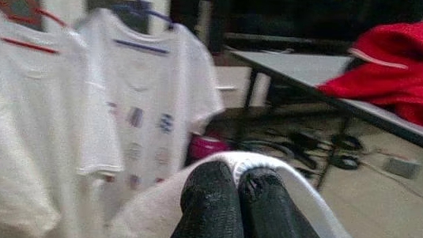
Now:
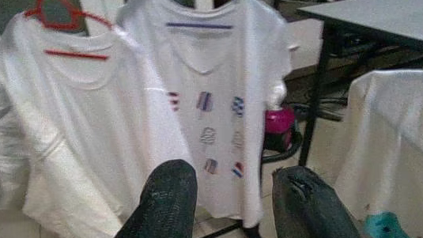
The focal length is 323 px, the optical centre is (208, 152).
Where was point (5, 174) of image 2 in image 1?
out of view
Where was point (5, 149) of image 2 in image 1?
out of view
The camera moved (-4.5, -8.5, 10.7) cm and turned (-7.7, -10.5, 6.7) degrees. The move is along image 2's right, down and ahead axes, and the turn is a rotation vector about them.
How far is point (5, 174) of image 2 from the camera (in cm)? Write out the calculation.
Same point in image 1: out of view, so can't triangulate
Depth by eye: about 52.9 cm
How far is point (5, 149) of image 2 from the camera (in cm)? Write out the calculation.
Same point in image 1: out of view, so can't triangulate
Depth by eye: about 49.4 cm
